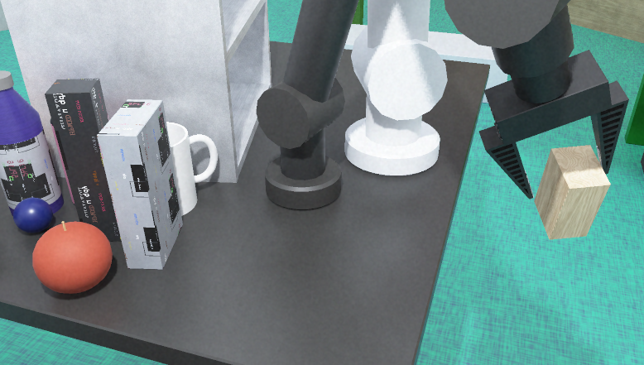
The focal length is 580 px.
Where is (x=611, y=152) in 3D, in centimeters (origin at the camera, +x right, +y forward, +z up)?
(27.5, 54.4, 2.8)

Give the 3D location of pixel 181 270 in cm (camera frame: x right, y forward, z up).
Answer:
(-15.7, 64.8, -9.8)

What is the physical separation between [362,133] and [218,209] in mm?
248

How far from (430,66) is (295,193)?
241mm

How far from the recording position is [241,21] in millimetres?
843

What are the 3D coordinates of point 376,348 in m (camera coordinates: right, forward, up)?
(0.052, 0.548, -0.158)

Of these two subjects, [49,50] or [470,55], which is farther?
[470,55]

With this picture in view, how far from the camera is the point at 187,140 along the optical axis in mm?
714

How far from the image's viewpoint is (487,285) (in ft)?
5.355

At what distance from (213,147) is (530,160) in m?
1.775

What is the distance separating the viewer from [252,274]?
0.641 m

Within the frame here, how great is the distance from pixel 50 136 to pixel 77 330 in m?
0.315

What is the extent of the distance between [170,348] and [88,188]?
0.216 m

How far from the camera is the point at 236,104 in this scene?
1.001 meters

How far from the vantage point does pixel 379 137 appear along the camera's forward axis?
824 mm

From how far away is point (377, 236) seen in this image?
699mm

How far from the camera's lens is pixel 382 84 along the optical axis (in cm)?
75.1

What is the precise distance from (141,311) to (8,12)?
15.91 inches

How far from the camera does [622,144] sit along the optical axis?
235.8cm

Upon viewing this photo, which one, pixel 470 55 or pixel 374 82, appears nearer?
pixel 374 82
